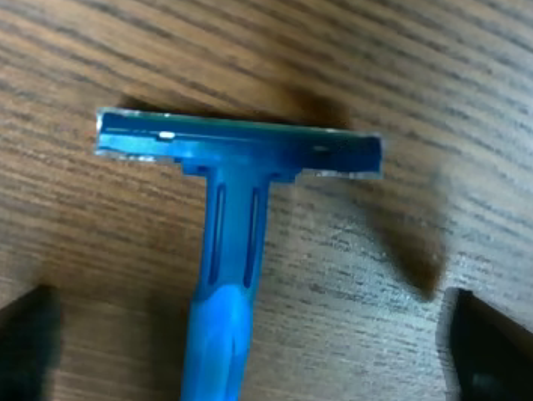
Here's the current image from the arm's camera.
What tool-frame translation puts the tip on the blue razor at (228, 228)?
3mm left, 28mm up and 11mm back from the fingertips.
